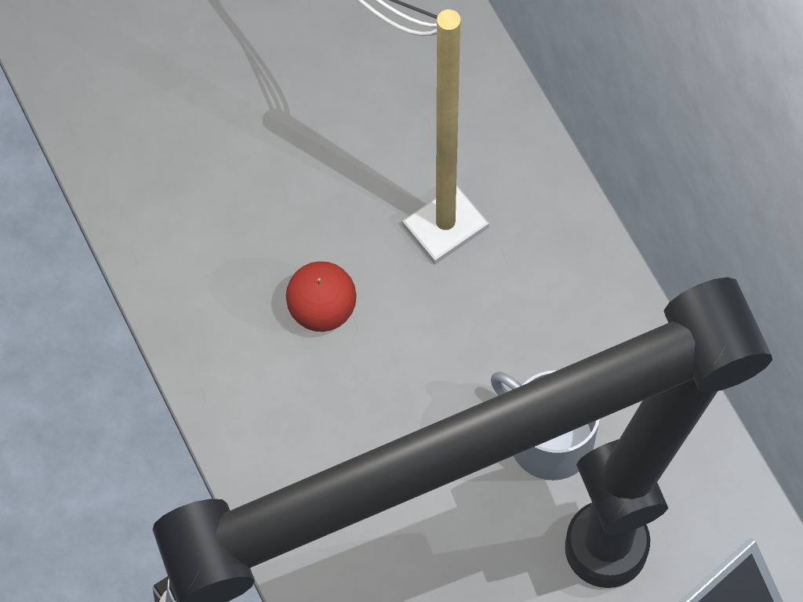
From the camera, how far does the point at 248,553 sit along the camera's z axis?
168.6cm

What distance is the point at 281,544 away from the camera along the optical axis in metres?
1.686

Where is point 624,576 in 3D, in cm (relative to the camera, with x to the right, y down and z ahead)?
(21.6, 26.7, 210.5)

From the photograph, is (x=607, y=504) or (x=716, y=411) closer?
(x=607, y=504)

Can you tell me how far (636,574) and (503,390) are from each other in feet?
0.742

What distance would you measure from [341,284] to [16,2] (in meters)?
0.524

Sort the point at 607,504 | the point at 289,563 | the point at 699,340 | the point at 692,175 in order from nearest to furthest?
the point at 699,340, the point at 607,504, the point at 289,563, the point at 692,175

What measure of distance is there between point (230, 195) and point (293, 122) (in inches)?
4.28

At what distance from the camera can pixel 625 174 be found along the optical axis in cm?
285.6

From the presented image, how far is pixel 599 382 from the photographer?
65.63 inches

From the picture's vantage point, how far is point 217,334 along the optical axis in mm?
2245

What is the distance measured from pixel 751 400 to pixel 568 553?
0.717 meters

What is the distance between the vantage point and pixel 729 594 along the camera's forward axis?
1986 mm

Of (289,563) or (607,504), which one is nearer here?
(607,504)

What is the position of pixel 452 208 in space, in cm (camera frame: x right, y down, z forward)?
(5.3, -9.5, 223.2)

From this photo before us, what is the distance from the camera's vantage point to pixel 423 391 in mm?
2217

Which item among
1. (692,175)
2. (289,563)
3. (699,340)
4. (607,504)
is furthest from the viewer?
(692,175)

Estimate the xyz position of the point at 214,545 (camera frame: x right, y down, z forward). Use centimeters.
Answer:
(-14.5, 18.9, 168.1)

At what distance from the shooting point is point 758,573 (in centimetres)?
199.8

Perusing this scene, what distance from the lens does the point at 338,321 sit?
2.206 metres

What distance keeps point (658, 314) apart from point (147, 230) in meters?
0.543

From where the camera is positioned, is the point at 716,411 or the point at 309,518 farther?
the point at 716,411

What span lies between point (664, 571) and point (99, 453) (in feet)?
3.454
